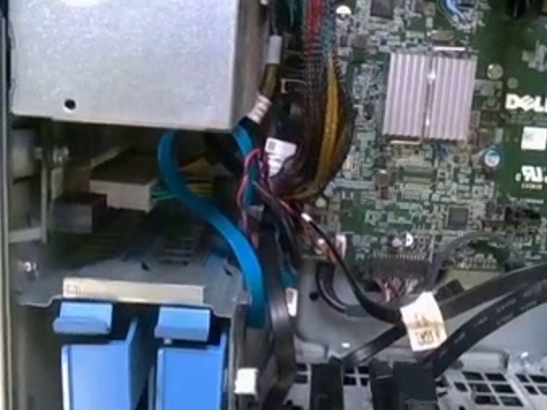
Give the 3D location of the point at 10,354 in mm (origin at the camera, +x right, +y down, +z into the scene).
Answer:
(-81, 46, 203)

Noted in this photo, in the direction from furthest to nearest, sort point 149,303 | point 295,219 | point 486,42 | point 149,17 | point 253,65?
point 486,42 > point 295,219 > point 253,65 > point 149,303 > point 149,17

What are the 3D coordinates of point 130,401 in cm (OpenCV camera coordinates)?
(-4.6, 6.4, 21.3)

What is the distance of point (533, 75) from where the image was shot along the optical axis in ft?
1.038

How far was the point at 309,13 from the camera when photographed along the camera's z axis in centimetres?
24.1

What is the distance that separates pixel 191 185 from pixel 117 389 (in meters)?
0.092

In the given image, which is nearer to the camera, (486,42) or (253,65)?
(253,65)

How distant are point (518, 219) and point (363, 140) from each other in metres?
0.094

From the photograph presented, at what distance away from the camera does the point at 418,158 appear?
328mm

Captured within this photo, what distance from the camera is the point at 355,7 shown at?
0.311 metres

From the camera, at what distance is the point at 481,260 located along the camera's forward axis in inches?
13.40

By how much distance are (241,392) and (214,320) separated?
69 mm

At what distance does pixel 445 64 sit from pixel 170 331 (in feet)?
0.629

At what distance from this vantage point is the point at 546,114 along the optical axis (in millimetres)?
321

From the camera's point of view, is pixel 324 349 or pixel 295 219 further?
pixel 324 349

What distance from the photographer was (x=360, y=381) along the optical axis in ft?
1.138

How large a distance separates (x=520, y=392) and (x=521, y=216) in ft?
0.315

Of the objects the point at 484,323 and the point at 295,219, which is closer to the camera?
the point at 484,323

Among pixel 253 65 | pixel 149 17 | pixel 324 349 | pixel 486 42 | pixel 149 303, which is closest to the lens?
pixel 149 17

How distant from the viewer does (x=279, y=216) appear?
0.256 m

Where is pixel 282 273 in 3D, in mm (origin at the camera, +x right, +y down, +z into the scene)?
(4, 27, 254)

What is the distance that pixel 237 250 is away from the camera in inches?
9.70

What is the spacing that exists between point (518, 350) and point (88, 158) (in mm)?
269
